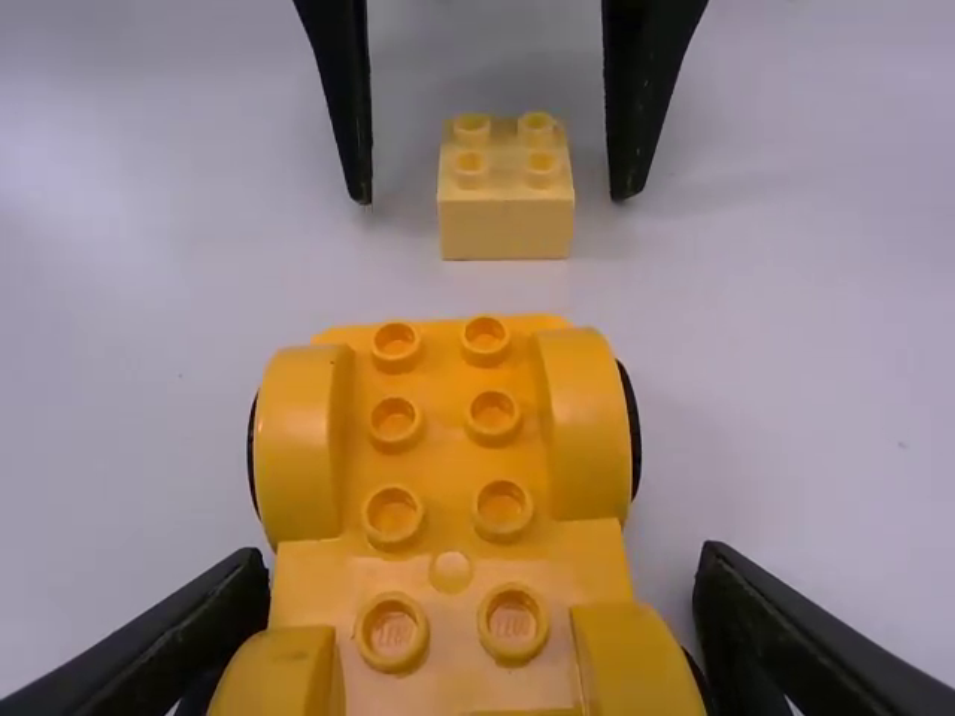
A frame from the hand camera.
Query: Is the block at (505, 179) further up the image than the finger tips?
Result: Yes.
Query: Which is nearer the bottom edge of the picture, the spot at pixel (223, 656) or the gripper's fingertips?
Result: The spot at pixel (223, 656).
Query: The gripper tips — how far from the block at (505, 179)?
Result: Around 90 mm.
